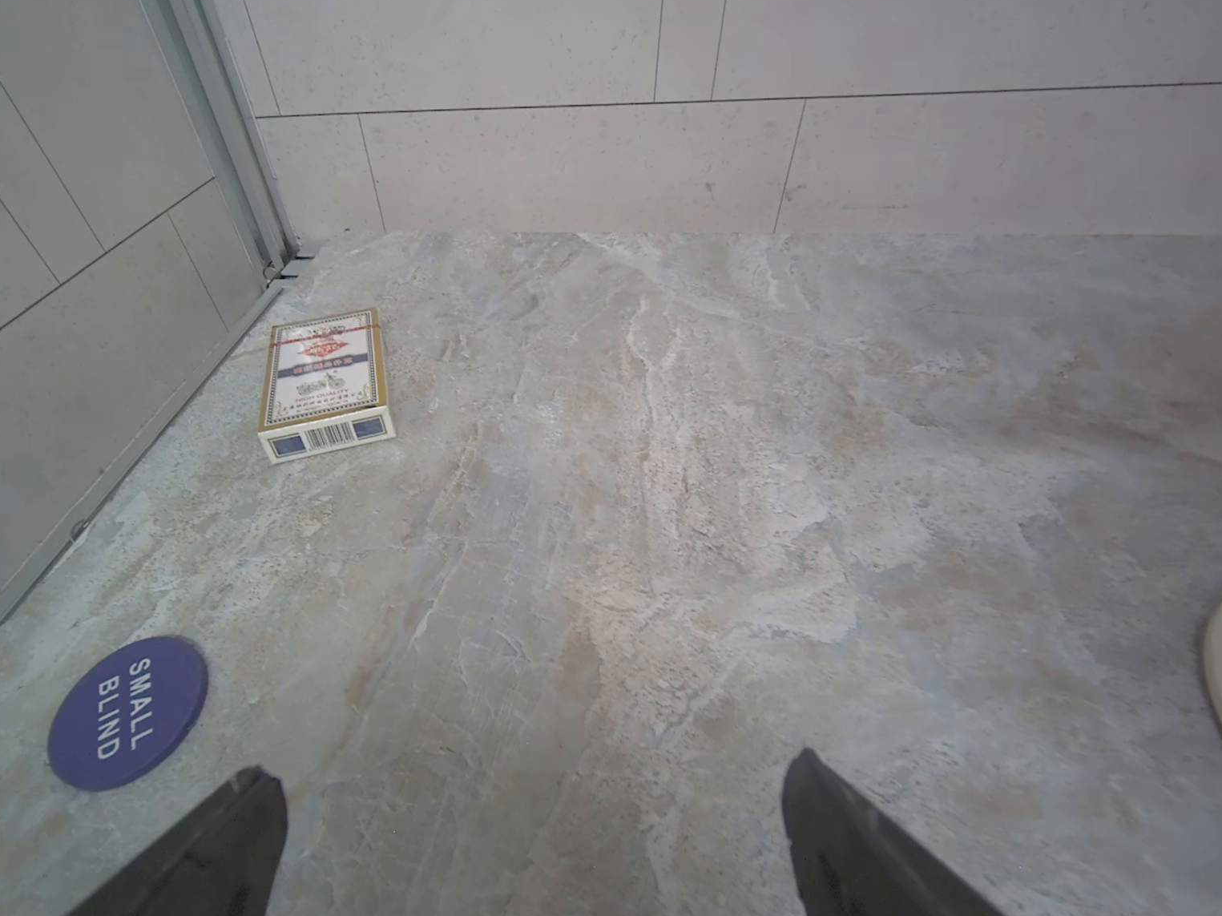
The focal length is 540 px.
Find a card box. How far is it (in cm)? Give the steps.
Location: (327, 382)
Opposite edges: (264, 396), (382, 374)
Size in the image = √((382 - 264)² + (396 - 374)²) = 120 px
Real size ≈ 5.6 cm
Depth = focal length · real size / size in the image = 540 · 5.6 / 120 = 25.2 cm
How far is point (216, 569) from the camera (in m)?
0.215
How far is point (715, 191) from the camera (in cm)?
38.6
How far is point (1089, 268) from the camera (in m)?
0.308
